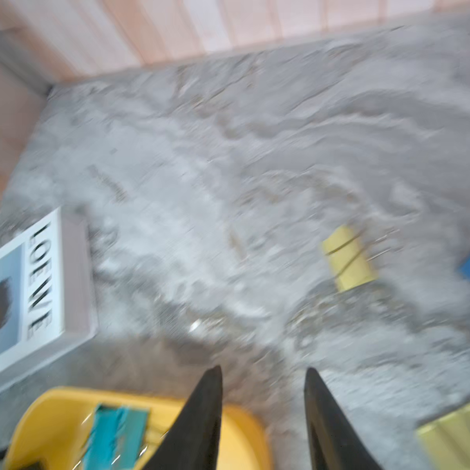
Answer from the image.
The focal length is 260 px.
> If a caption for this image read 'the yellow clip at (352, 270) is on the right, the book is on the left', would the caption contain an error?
No.
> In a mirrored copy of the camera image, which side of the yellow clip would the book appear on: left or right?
Right.
